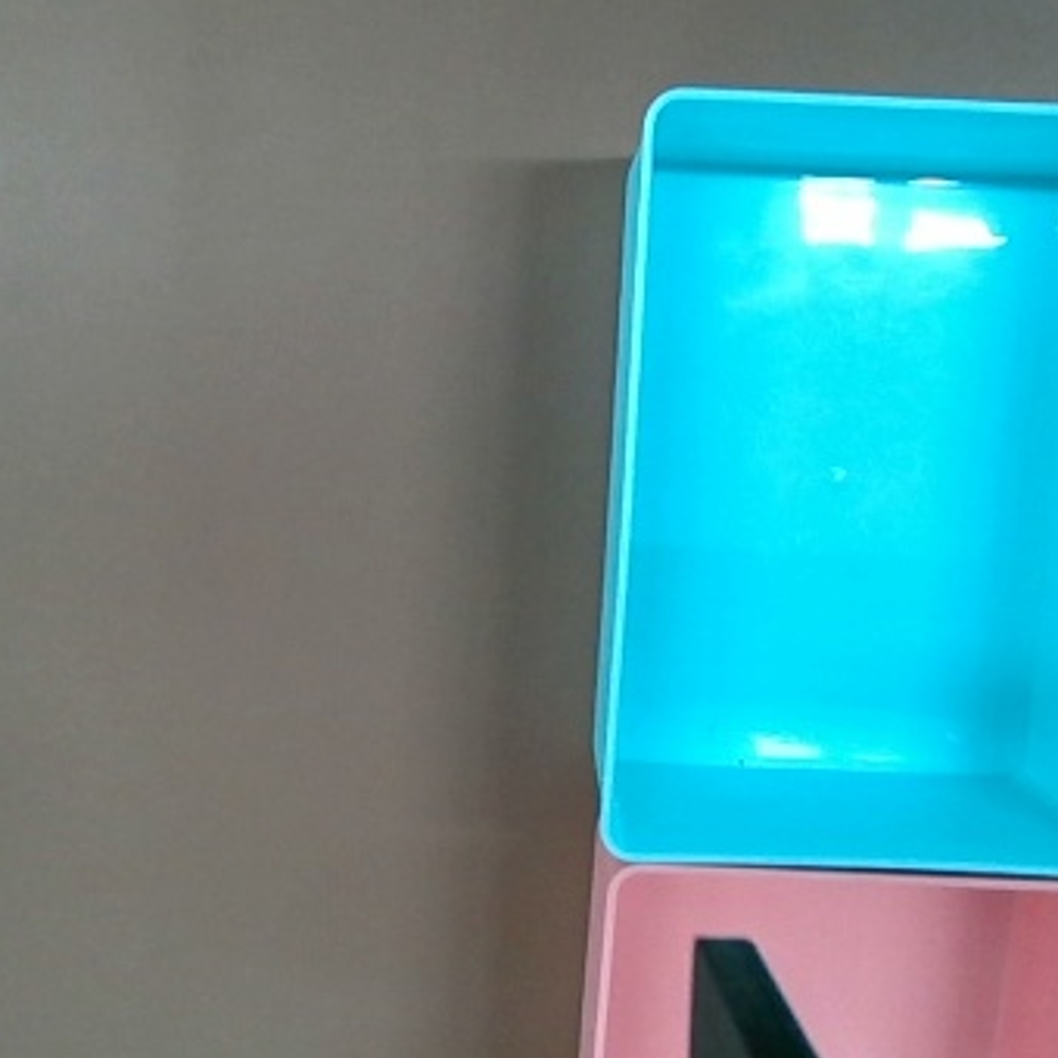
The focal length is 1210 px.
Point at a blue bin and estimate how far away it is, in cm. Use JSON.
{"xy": [922, 325], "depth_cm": 58.3}
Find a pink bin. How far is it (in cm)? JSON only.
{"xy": [984, 994], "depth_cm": 62.3}
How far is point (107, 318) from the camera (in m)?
0.584
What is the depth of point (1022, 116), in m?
0.477
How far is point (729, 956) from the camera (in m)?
0.139
